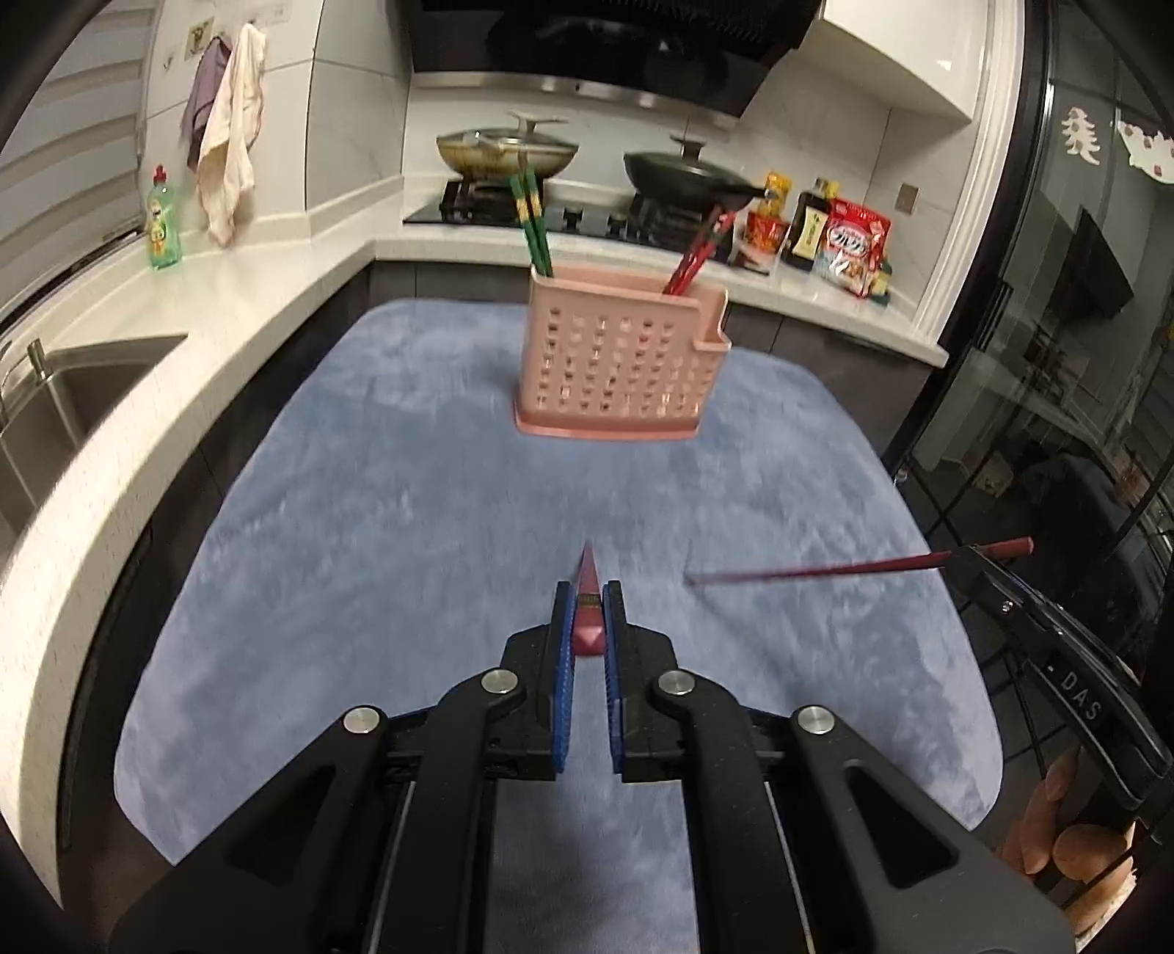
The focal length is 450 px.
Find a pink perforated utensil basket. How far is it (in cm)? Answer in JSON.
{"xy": [621, 359], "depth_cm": 36.9}
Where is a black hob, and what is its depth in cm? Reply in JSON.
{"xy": [654, 223], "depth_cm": 92.1}
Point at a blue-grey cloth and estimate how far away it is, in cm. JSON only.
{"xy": [393, 531], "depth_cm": 30.0}
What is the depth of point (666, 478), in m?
0.40
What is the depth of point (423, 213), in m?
0.76
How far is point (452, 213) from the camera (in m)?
0.77
